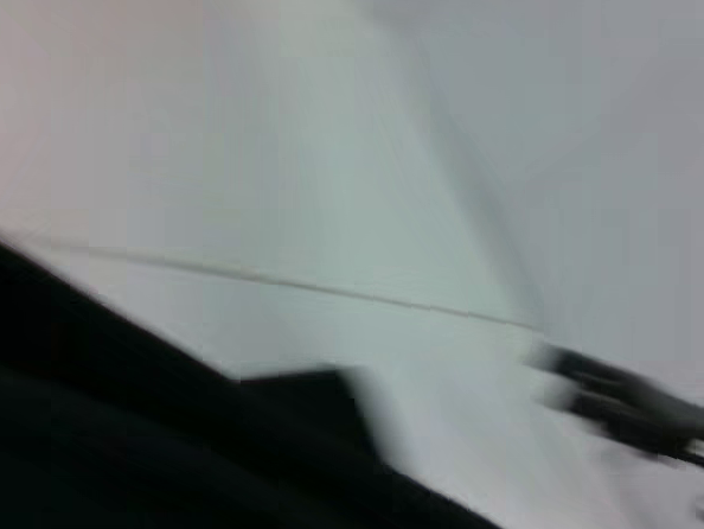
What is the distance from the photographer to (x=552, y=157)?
3.263 feet

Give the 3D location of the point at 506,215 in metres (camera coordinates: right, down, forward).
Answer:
(0.218, -0.069, 1.022)

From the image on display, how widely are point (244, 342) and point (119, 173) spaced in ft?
0.440

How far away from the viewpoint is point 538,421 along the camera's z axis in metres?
0.775

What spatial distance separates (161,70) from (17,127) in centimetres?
18.0

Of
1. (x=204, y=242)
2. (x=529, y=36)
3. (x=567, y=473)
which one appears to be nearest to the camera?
(x=204, y=242)

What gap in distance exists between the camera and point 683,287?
87.8 centimetres

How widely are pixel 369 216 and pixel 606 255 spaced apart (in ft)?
1.221

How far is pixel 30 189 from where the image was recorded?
1.300ft

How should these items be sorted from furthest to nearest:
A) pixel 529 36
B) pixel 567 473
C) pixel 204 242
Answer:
pixel 529 36
pixel 567 473
pixel 204 242

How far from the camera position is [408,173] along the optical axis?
89.0cm

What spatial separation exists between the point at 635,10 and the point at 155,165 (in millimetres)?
736

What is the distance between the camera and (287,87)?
0.750 m

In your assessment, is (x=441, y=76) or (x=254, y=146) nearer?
(x=254, y=146)

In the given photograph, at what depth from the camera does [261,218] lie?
56.6 cm

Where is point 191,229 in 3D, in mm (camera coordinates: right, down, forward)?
(-108, -24, 488)

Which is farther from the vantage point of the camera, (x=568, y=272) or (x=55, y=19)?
(x=568, y=272)

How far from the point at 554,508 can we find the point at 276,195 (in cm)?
39.0

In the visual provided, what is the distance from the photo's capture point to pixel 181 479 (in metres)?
0.344

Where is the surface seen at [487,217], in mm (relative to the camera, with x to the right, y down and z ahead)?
(195, -67, 1040)

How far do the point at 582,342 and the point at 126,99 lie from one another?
658 mm

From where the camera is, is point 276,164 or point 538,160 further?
point 538,160

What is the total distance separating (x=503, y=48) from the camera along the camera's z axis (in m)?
1.063
